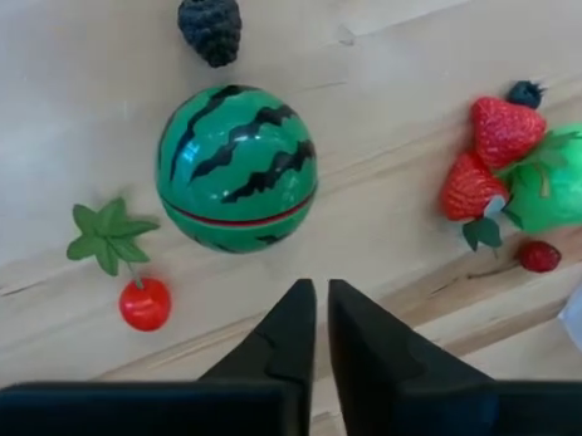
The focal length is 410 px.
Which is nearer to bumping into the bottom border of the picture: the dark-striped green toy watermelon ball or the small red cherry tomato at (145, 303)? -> the small red cherry tomato
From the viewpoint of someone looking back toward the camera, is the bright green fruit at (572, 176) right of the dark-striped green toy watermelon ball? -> no
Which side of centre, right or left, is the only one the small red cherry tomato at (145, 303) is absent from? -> right
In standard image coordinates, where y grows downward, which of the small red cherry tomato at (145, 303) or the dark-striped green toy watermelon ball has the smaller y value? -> the dark-striped green toy watermelon ball
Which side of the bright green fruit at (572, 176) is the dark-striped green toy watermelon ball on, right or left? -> left
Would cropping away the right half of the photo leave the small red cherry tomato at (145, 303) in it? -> yes
